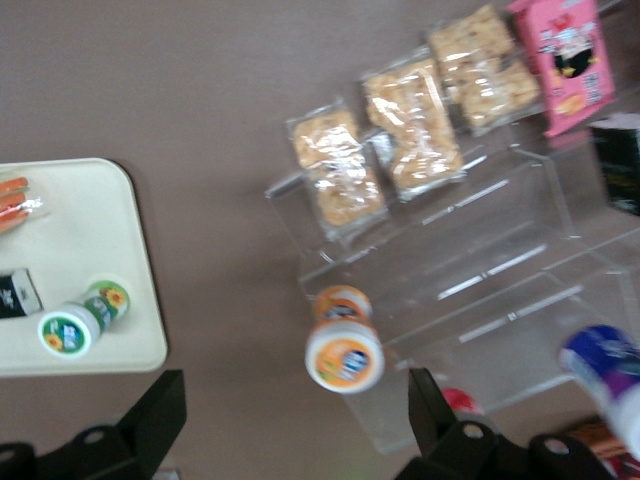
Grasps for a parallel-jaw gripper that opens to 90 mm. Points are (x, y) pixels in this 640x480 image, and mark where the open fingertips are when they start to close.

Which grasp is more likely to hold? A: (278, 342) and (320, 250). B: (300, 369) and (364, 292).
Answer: B

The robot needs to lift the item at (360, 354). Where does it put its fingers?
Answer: [[295, 341], [393, 340]]

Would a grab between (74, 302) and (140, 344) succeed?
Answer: No

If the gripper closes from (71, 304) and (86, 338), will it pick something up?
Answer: No

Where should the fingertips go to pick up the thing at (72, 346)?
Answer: [[55, 295], [107, 346]]

